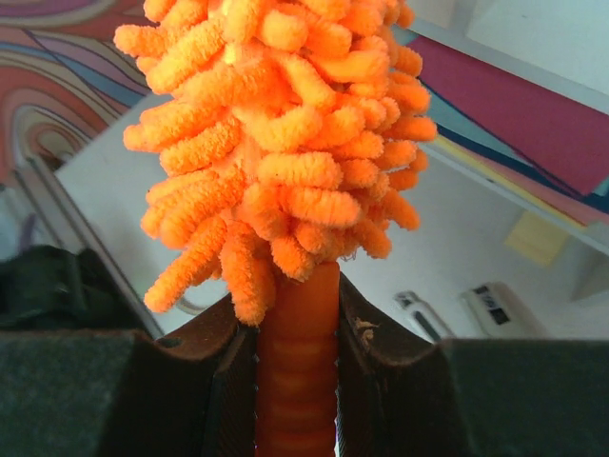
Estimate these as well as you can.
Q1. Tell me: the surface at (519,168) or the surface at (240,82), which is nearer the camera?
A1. surface at (240,82)

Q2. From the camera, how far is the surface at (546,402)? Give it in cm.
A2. 3.1

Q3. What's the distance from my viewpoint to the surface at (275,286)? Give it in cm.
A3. 10.0

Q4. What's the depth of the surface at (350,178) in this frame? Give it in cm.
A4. 9.3

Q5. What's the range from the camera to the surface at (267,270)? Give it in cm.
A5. 9.6

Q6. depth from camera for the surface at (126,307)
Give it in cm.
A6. 46.8

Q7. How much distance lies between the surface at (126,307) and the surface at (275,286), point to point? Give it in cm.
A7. 43.4

